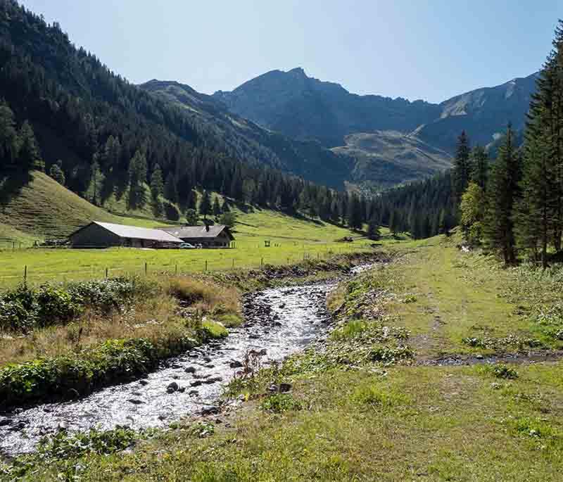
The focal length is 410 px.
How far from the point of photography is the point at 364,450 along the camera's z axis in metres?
10.9

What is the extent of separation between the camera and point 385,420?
12.8 meters

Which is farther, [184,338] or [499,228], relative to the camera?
[499,228]

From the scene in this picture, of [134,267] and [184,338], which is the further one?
[134,267]

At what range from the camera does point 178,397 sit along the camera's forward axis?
18859mm

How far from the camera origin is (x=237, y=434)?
12484 mm

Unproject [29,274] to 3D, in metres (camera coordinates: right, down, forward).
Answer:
(-25.51, 3.42, 41.34)

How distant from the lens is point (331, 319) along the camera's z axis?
35625 mm

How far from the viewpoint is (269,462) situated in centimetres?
1044

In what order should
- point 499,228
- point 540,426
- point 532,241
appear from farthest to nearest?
point 499,228, point 532,241, point 540,426

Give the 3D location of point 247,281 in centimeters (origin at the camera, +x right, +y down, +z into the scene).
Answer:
(-442, 520, 5284)

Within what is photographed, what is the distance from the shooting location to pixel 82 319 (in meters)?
27.7

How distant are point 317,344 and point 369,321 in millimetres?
4142

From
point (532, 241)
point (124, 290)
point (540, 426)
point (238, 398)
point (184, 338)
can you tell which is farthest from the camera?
point (532, 241)

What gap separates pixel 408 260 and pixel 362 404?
6742cm

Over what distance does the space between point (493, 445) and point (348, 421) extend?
13.4 feet

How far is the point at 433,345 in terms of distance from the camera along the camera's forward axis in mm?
21938

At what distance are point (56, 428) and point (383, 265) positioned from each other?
62.3 meters

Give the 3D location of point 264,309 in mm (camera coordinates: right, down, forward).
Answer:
(-1643, 6780, 40500)

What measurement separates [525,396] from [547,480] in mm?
5391

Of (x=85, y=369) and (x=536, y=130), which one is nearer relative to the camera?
(x=85, y=369)

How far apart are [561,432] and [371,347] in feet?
36.8

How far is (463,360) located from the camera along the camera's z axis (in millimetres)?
19703
